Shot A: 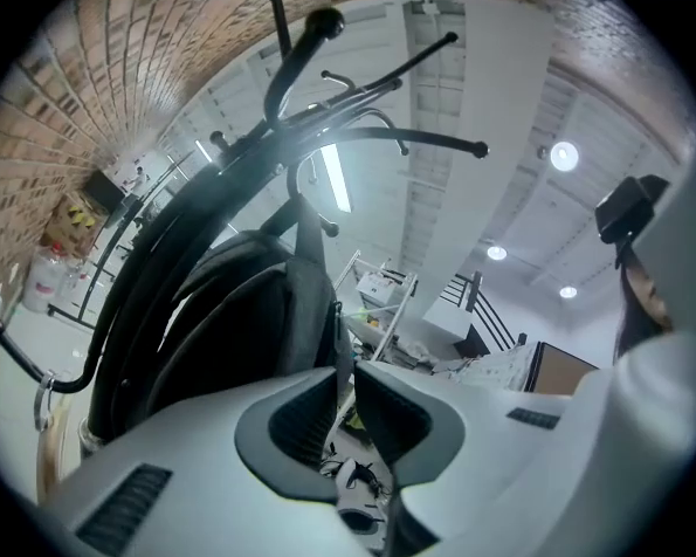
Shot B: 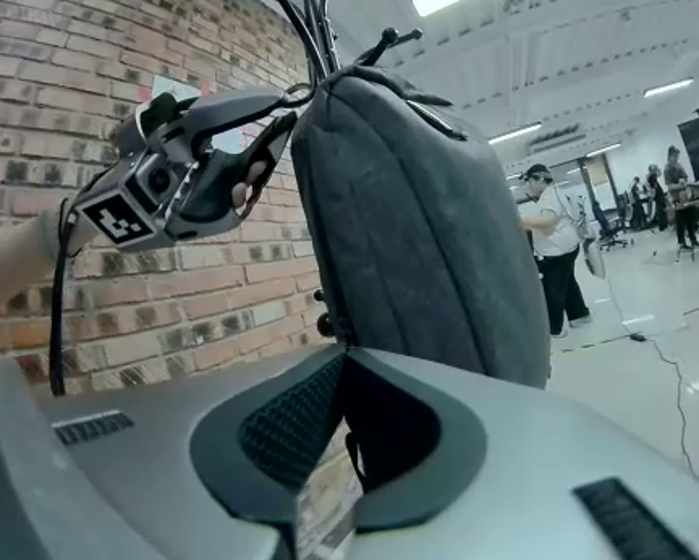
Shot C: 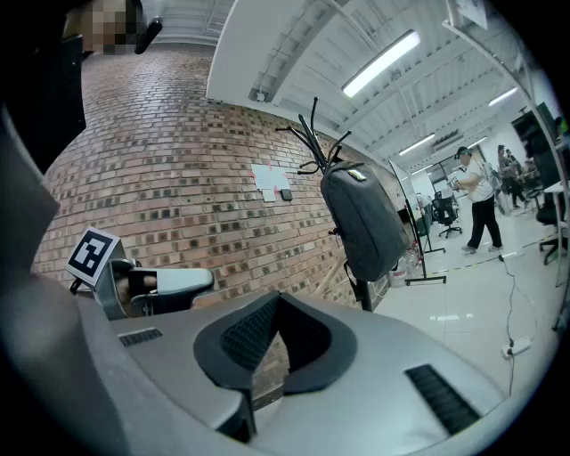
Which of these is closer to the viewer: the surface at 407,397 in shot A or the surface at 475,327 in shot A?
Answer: the surface at 407,397 in shot A
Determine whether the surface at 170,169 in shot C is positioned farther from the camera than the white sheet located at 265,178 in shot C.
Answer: no
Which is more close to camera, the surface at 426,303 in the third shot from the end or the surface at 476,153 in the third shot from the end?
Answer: the surface at 476,153 in the third shot from the end
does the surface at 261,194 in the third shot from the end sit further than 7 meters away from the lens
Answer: no
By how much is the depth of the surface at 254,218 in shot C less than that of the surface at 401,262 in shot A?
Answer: 2.36 meters
